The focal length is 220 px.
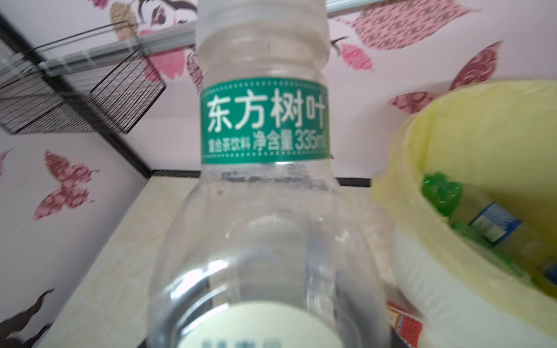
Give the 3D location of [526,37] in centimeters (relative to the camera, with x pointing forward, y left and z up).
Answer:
(32.9, -37.4, 19.3)

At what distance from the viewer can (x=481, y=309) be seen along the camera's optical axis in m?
0.23

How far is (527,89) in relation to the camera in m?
0.28

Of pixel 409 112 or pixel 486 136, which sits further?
pixel 409 112

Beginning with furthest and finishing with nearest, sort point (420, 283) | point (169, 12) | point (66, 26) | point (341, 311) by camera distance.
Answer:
point (66, 26) > point (169, 12) > point (420, 283) > point (341, 311)

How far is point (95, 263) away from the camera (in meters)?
0.65

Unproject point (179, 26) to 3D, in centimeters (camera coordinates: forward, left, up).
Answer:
(39.9, 19.2, 26.8)

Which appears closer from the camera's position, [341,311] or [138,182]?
[341,311]

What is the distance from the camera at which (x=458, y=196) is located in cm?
36.4

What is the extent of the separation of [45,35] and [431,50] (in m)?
0.82

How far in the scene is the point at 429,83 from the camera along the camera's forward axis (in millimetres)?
413

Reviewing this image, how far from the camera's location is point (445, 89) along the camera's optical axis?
41.8 cm

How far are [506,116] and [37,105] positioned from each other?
93.1 cm

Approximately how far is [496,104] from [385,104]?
184 millimetres

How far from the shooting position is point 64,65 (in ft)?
1.64

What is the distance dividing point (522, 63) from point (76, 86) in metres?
0.97

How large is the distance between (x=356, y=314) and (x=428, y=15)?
429mm

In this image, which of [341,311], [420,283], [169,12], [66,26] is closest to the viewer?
[341,311]

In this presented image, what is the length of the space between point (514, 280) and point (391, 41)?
0.35 meters

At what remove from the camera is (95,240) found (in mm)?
712

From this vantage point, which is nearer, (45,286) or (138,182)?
(45,286)

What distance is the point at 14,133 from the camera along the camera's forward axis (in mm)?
500

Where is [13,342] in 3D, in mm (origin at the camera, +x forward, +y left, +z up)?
(558, 656, -392)
